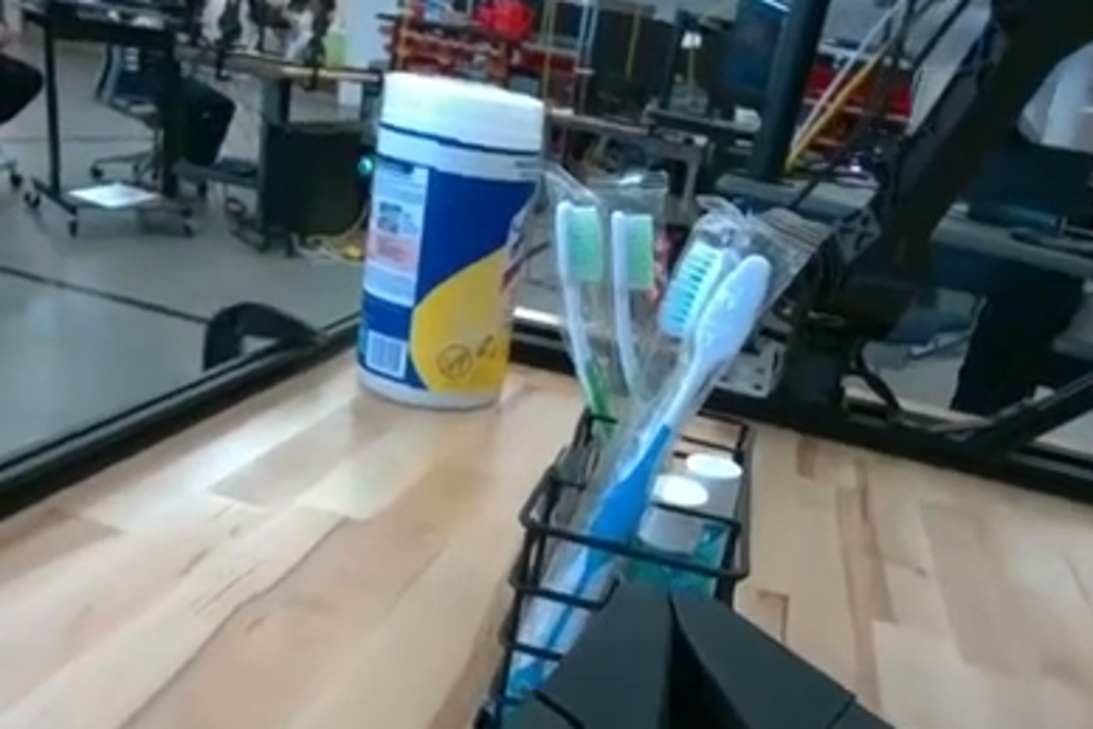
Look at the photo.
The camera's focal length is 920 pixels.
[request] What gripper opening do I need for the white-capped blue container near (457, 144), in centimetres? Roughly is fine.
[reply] ~11 cm
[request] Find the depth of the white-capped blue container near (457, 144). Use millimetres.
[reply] ~618 mm
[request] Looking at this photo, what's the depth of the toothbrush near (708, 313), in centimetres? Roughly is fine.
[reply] ~29 cm
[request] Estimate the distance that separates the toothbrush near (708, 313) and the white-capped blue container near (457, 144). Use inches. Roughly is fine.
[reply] ~15 in
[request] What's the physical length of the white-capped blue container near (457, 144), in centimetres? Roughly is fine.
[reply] ~23 cm
